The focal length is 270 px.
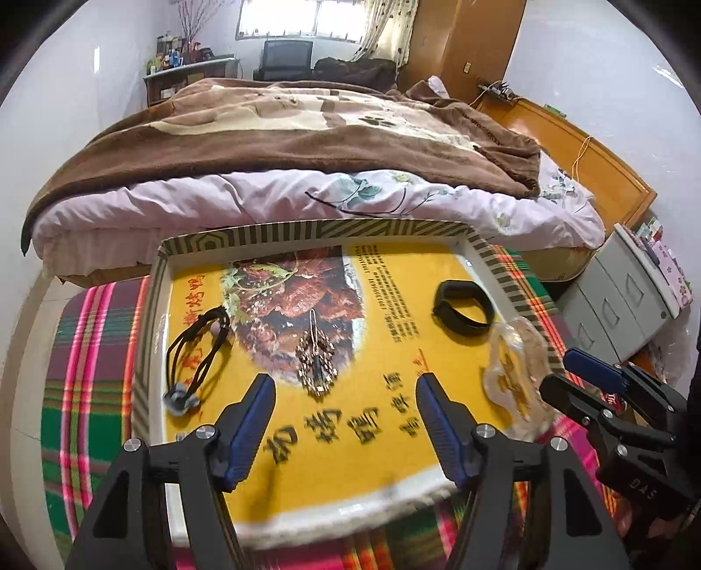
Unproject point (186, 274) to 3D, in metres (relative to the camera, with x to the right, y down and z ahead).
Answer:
(-0.148, -0.030, 0.216)

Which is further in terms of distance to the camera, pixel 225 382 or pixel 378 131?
pixel 378 131

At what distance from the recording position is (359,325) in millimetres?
212

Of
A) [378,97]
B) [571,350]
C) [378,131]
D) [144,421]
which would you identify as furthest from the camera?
[378,97]

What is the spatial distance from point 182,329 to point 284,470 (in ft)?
0.429

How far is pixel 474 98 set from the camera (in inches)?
54.41

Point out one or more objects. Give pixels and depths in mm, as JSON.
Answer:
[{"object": "tray", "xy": [490, 259], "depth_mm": 263}, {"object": "beaded pendant", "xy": [316, 355], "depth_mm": 190}]

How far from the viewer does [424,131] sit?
88.1cm

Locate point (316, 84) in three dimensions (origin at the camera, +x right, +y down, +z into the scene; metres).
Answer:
(-0.186, -1.335, 1.205)

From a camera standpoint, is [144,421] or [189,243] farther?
[189,243]

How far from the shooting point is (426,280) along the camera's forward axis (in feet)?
0.849

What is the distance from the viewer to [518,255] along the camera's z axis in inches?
13.28

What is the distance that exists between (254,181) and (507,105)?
6.301 feet

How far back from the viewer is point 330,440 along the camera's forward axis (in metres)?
0.157

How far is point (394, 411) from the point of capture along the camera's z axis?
0.577 feet

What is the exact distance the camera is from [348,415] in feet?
0.554

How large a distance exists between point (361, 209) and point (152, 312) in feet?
1.270

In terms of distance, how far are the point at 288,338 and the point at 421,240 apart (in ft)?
0.597
